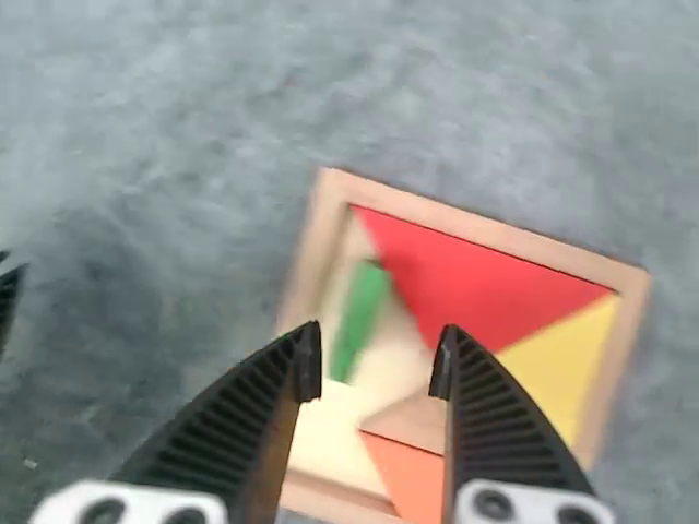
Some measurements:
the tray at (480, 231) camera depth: 17.4 cm
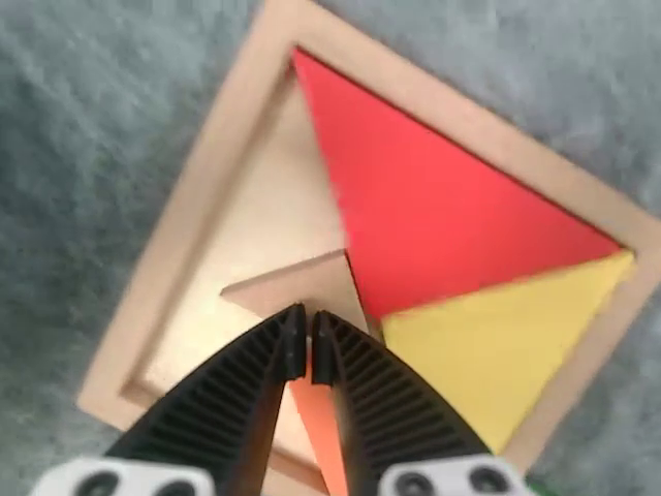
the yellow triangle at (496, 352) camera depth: 12.5 cm
